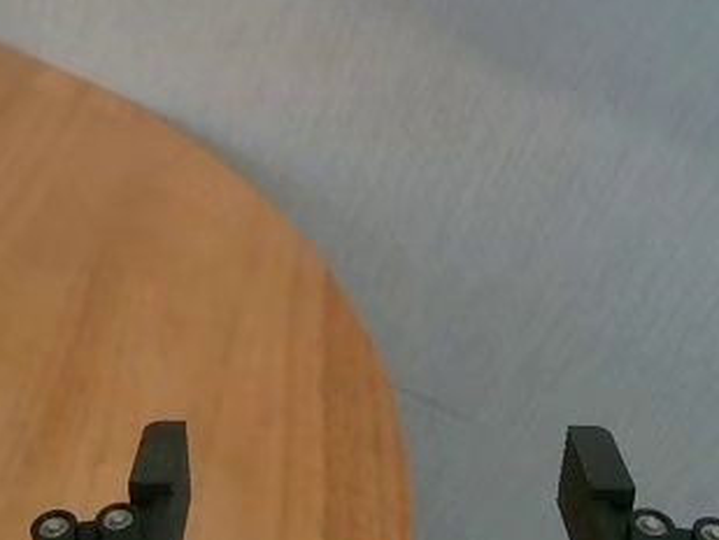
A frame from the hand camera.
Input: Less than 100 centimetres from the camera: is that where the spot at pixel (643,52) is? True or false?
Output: True
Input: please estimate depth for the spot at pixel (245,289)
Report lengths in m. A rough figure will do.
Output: That's 0.46 metres.
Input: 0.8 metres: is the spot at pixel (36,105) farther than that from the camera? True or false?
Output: False
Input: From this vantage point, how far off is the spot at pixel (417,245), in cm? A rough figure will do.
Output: The spot at pixel (417,245) sits about 59 centimetres away.
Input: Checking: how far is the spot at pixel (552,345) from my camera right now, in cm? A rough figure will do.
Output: It's about 60 centimetres away.
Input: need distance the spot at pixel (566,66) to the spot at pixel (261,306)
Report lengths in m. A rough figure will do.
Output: It's about 0.22 metres.
